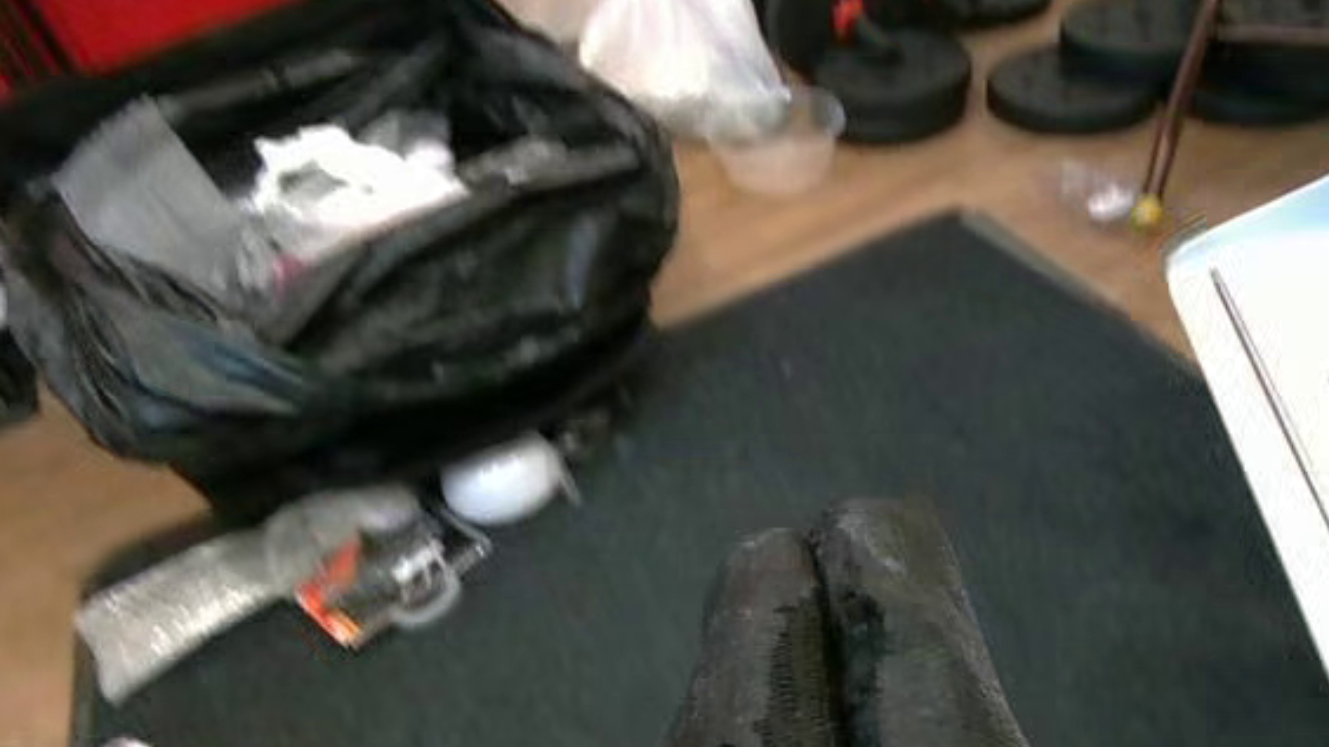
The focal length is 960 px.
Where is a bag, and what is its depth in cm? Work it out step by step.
Position in the image: (356, 279)
Edges: (24, 359), (659, 127)
Apparent size = √((659 − 24)² + (359 − 127)²) = 676 px
True size ≈ 49.9 cm
Depth = focal length × true size / apparent size = 960 × 49.9 / 676 = 70.9 cm
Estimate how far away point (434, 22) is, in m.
0.950
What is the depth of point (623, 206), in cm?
80.8
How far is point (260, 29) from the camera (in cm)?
89.1
